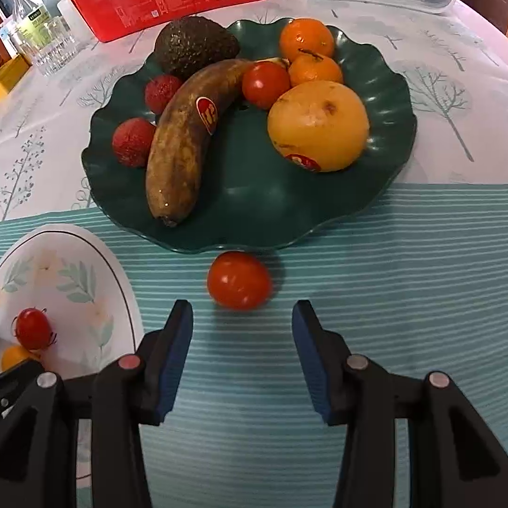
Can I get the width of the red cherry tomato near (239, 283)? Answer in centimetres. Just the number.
3.0

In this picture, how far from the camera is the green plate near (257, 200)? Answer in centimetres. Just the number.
16.0

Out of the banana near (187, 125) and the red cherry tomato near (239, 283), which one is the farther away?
banana

